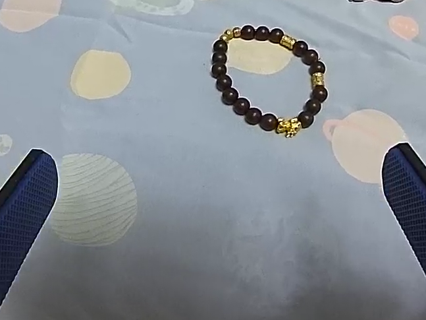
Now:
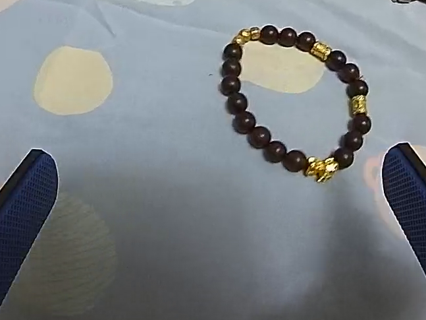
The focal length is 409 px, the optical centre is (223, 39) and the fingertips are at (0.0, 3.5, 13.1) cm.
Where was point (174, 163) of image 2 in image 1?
[179, 128]
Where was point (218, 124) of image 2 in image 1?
[210, 98]
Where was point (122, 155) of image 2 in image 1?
[139, 125]
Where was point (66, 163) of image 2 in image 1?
[97, 134]
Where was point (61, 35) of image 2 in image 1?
[88, 42]
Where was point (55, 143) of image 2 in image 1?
[89, 120]
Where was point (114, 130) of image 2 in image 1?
[132, 108]
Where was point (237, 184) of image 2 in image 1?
[226, 140]
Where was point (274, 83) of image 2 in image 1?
[252, 67]
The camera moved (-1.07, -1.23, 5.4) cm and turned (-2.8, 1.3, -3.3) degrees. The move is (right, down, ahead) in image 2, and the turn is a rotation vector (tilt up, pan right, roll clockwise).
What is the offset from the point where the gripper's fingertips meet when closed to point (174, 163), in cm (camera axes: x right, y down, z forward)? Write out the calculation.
Match in image 1: (179, 128)
Lens distortion: small
Without the rotation = (179, 128) rotated by (2.8, -1.3, 3.3) degrees = (166, 105)
Disparity in y = 105 - 163 = -58 px
Pixels from centre = 105 - 39 = 66 px
Depth = (focal length × move down - pixels from centre × move ahead) / disparity = (409 × (-1.23) - 66 × 5.4) / (-58) = (-503.07 - 356.4) / (-58) = -859.47 / (-58) = 14.8 cm
Right of the camera = (x - centre x) × depth / focal length = (174 - 223) × 14.8 / 409 = -1.8 cm
Down from the camera = (y - centre y) × depth / focal length = (163 - 39) × 14.8 / 409 = 4.5 cm
From the fingertips = (right, down, depth) - fingertips = (-1.8, 4.5, 14.8) - (0.0, 3.5, 13.1) = (-1.8, 1.0, 1.7) cm
Would closing now pinch that exact spot? maybe
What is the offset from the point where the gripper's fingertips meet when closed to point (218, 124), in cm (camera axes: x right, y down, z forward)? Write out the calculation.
Match in image 1: (210, 98)
Lens distortion: small
Without the rotation = (210, 98) rotated by (2.8, -1.3, 3.3) degrees = (198, 77)
Disparity in y = 77 - 124 = -47 px
Pixels from centre = 77 - 39 = 38 px
Depth = (focal length × move down - pixels from centre × move ahead) / disparity = (409 × (-1.23) - 38 × 5.4) / (-47) = (-503.07 - 205.2) / (-47) = -708.27 / (-47) = 15.1 cm
Right of the camera = (x - centre x) × depth / focal length = (218 - 223) × 15.1 / 409 = -0.2 cm
Down from the camera = (y - centre y) × depth / focal length = (124 - 39) × 15.1 / 409 = 3.1 cm
From the fingertips = (right, down, depth) - fingertips = (-0.2, 3.1, 15.1) - (0.0, 3.5, 13.1) = (-0.2, -0.4, 2.0) cm
Would closing now pinch that exact spot? no
